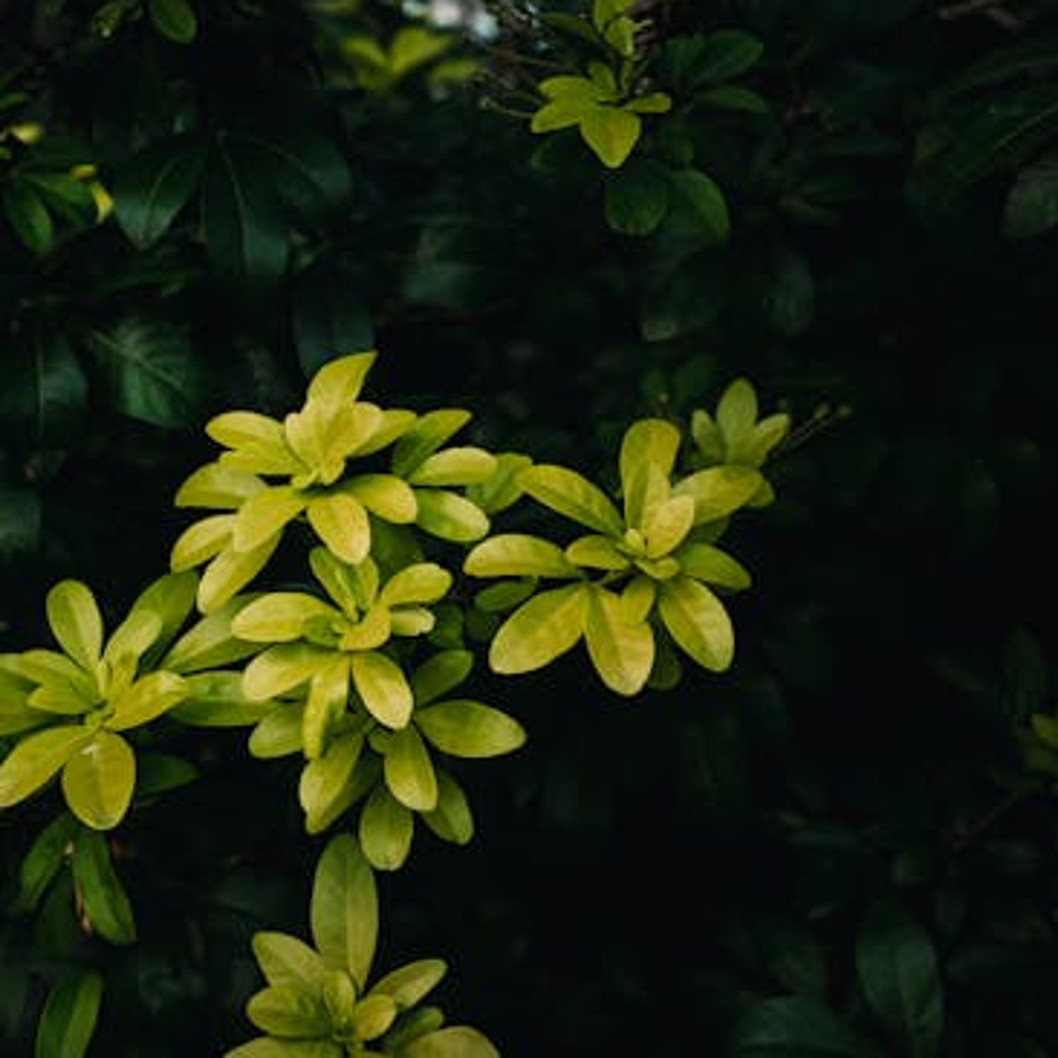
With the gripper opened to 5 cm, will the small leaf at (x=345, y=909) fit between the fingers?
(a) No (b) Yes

(b) Yes

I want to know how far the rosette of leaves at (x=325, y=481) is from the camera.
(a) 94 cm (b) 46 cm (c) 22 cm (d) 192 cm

(b) 46 cm

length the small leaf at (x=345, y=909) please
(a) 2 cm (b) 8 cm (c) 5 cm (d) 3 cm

(c) 5 cm

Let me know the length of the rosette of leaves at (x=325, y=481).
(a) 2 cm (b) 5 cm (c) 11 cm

(c) 11 cm

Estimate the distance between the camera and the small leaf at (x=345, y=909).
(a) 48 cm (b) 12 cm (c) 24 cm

(a) 48 cm

